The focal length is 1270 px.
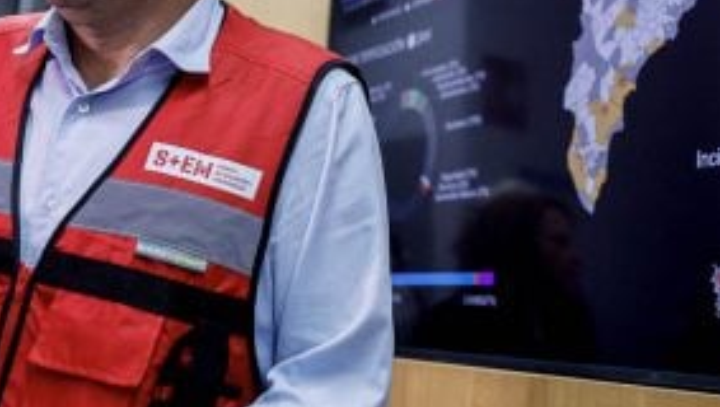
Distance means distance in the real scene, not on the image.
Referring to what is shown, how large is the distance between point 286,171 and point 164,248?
133mm

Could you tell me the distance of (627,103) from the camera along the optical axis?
5.19 ft

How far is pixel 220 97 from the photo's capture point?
1.25 meters

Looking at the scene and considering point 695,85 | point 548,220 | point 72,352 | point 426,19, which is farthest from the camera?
point 426,19

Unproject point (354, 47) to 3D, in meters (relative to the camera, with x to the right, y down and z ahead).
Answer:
(-0.01, -0.29, 2.36)

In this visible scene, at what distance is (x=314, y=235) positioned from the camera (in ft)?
3.96

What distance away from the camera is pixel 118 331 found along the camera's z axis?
1167mm

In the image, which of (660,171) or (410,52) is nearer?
(660,171)

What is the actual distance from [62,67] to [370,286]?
405 mm

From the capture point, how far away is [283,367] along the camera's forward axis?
117cm

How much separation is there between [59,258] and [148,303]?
94 millimetres

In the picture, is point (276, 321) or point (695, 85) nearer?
point (276, 321)

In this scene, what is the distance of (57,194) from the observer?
4.10 ft

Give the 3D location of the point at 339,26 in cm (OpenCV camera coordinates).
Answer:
(-4, -34, 243)

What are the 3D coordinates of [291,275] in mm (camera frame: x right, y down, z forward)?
(-63, 67, 1211)

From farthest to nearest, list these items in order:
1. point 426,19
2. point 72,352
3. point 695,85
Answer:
point 426,19 > point 695,85 > point 72,352

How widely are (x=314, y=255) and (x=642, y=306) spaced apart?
0.51 metres

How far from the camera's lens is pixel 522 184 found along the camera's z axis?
71.1 inches

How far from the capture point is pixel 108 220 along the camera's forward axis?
3.93 feet

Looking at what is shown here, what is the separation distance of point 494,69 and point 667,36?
418mm

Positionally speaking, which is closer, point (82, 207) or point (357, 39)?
point (82, 207)

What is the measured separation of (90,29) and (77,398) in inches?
15.5

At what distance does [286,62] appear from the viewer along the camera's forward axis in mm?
1280
